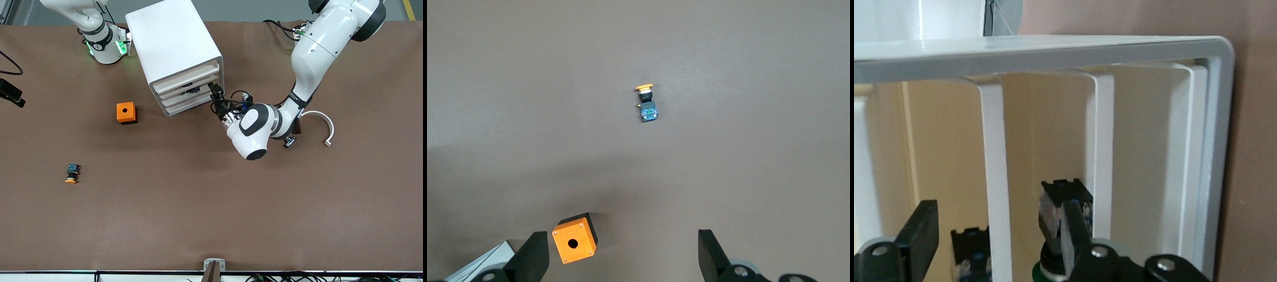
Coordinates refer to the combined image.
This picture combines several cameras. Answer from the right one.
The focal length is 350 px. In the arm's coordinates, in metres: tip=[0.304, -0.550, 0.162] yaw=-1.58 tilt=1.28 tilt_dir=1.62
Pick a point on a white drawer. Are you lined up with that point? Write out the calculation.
White drawer: at (997, 175)
Going straight down, the gripper lands at: (1268, 183)
Error right in the image ≈ -0.034 m
Error up in the image ≈ 0.015 m
Image right, in the arm's axes = (cos(yaw), sin(yaw)) = (cos(-1.58), sin(-1.58)) = (-0.009, -1.000)
Image up, in the arm's axes = (-sin(yaw), cos(yaw)) = (1.000, -0.009)
Move = error right × image right + error up × image up = -0.034 × (-0.009, -1.000) + 0.015 × (1.000, -0.009) = (0.015, 0.034) m
New position = tip + move = (0.304, -0.550) + (0.015, 0.034) = (0.319, -0.516) m
Distance to move = √(0.015² + 0.034²) = 0.037 m
Lined up (within 0.02 m)? 0.037 ≥ 0.02, so no
